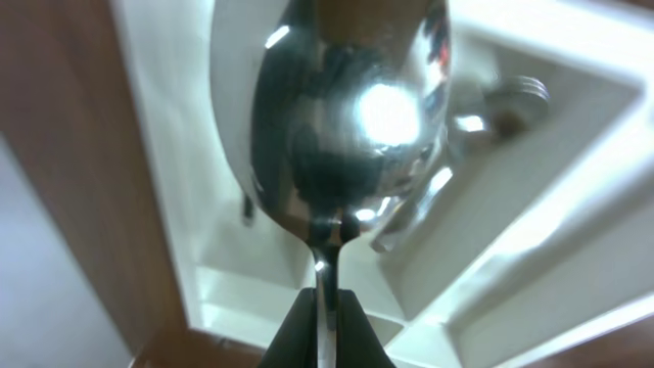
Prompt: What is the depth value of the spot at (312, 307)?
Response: 8 cm.

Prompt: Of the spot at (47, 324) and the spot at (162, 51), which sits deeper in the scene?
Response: The spot at (47, 324).

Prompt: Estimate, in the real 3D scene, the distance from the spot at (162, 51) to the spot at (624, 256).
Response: 31 cm.

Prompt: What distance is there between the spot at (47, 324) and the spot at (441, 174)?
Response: 58 cm.

